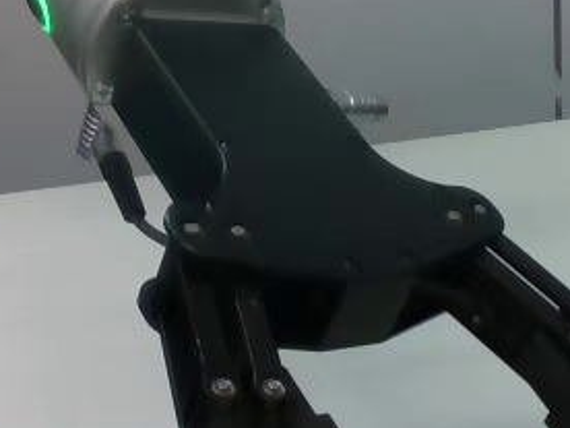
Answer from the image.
Which is nearer to us in this shot, the point at (85, 348) or the point at (215, 131)? Reply in plain English.
Answer:
Should be the point at (215, 131).
How far away does the point at (383, 284) sit from the point where this was shot (millimetres)? No need to be exact. Reply in plain English.
Answer:
It's about 309 millimeters away.
How far away from the viewer does the point at (517, 69) sit (millimetres)? No need to be exact. Reply in plain English.
Answer:
I'd say 811 millimeters.
